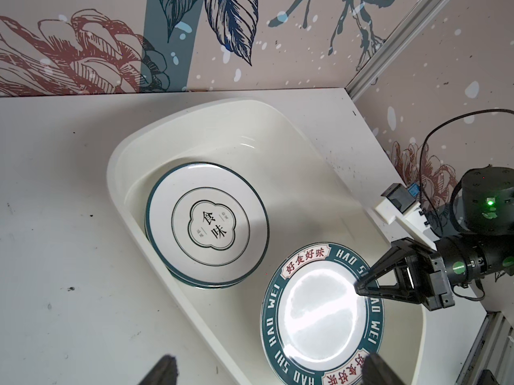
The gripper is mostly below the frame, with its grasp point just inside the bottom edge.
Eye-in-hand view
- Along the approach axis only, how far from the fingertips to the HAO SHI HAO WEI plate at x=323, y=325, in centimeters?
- Roughly 19.6 cm ahead of the tips.
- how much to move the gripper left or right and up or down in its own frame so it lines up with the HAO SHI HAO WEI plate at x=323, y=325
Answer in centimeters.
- You'd move 7.5 cm to the right and 20.2 cm down.
